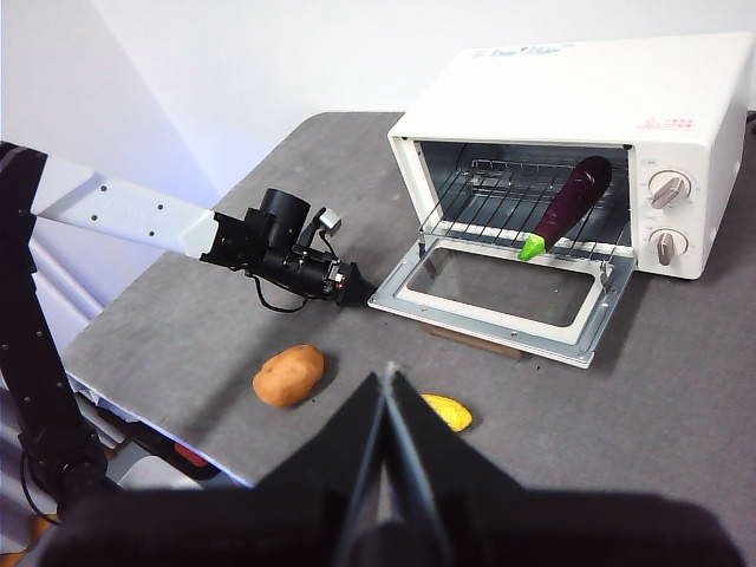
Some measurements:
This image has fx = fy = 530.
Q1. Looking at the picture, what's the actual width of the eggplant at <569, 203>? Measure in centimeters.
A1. Just about 3.9 centimeters.

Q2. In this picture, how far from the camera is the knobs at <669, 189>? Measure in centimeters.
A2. Looks like 51.0 centimeters.

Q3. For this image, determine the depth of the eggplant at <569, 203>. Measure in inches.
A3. Its depth is about 23.9 inches.

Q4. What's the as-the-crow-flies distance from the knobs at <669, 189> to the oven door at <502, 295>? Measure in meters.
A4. The distance is about 0.245 meters.

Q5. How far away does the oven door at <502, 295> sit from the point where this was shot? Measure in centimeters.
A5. Roughly 69.7 centimeters from the viewpoint.

